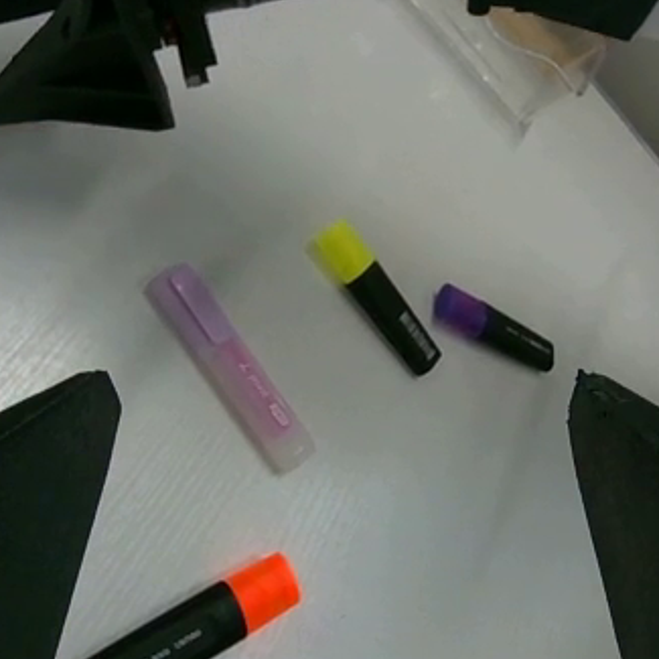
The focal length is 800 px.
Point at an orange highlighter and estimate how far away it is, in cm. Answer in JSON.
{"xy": [207, 625], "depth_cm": 33.7}
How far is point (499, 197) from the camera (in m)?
0.602
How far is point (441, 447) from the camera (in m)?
0.476
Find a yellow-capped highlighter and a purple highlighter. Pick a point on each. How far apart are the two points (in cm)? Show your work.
Yellow-capped highlighter: at (347, 260), depth ≈ 46.5 cm
Purple highlighter: at (181, 293), depth ≈ 38.9 cm
Offset across the image ≈ 8.1 cm
Depth offset = 46.5 - 38.9 = 7.6 cm
Distance = √(offset across the image² + depth offset²) = √(8.1² + 7.6²) = 11.1 cm
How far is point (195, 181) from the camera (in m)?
0.432
